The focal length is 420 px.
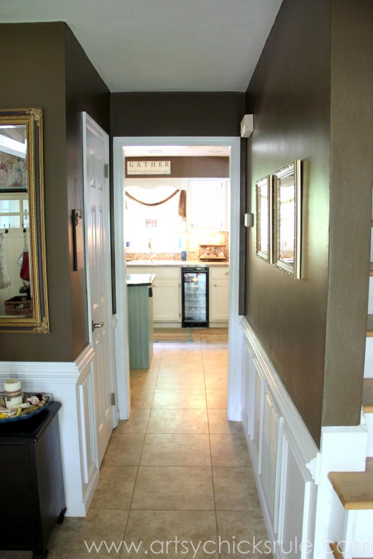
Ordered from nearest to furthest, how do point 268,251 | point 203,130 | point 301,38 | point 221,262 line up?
point 301,38, point 268,251, point 203,130, point 221,262

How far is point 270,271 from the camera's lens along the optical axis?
2.17 m

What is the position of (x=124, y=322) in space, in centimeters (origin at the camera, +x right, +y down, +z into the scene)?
(-49, 34, 332)

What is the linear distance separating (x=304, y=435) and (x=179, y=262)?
5.07 m

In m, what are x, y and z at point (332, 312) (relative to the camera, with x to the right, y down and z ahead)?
(0.44, 0.10, 1.27)

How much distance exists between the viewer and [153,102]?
3084 millimetres

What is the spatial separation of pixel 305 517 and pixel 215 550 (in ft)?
2.73

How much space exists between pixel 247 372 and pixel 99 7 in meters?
2.40

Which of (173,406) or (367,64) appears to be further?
(173,406)

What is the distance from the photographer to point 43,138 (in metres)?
1.99

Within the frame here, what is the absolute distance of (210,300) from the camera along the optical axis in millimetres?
6234

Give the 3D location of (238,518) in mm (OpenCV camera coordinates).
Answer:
(281, 1297, 2264)

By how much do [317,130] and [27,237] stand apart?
1.41 metres

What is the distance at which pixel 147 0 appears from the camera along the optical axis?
5.93 ft

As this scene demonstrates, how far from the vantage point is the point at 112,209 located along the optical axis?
316 centimetres

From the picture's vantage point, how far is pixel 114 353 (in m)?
3.25

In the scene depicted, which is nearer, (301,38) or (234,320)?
(301,38)

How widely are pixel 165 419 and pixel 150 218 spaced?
4134 millimetres

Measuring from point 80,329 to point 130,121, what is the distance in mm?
1676

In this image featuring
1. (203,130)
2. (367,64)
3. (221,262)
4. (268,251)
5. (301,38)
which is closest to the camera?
(367,64)

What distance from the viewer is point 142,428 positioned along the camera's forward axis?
3260mm

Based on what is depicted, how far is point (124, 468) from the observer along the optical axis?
2740mm

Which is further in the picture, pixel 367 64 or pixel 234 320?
pixel 234 320
